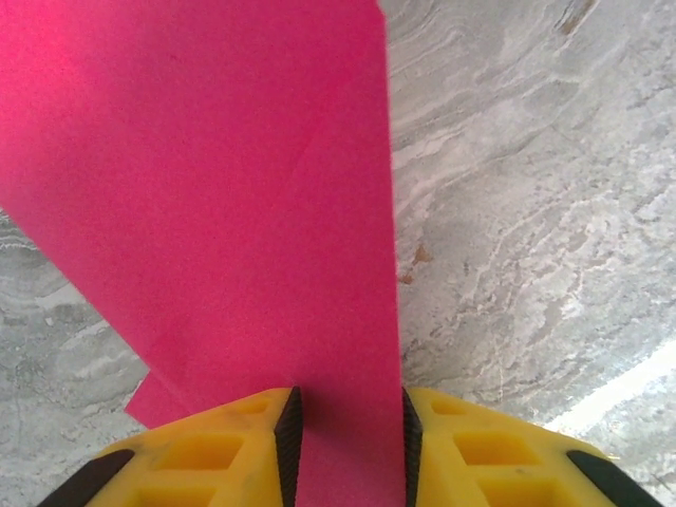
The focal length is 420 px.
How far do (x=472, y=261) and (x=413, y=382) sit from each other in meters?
0.035

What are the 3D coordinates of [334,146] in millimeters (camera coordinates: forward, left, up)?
(94, 2, 24)

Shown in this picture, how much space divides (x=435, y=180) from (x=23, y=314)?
0.438 ft

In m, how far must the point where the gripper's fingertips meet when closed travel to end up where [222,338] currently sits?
0.039

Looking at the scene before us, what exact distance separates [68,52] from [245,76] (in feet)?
0.178

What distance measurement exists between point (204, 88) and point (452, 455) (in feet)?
0.326

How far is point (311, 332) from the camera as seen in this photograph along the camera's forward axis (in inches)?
3.76

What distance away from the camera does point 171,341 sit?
0.379 ft

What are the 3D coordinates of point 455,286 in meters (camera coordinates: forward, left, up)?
(0.106, -0.029, -0.008)

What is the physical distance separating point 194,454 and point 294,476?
2.6cm

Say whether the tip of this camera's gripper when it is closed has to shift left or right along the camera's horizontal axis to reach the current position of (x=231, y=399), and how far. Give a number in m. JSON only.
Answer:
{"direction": "left", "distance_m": 0.031}

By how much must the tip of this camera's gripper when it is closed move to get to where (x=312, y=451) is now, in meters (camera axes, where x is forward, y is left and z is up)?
(0.006, 0.009, -0.012)

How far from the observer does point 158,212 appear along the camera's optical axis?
11.3cm

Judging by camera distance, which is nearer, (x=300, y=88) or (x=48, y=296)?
(x=300, y=88)

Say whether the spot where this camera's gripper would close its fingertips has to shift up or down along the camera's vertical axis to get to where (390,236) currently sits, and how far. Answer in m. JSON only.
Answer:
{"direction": "up", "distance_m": 0.039}

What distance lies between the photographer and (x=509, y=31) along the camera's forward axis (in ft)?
0.344

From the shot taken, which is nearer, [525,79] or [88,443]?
[525,79]

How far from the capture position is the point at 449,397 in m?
0.081

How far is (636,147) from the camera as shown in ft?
0.324

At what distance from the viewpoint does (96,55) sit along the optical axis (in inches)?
4.38

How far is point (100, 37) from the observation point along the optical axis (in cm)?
11.0

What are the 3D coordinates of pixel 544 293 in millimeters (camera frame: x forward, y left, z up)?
(102, -50, -10)

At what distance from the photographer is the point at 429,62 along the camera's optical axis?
109 millimetres

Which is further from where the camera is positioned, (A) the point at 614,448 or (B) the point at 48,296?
(B) the point at 48,296

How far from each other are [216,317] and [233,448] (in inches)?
1.80
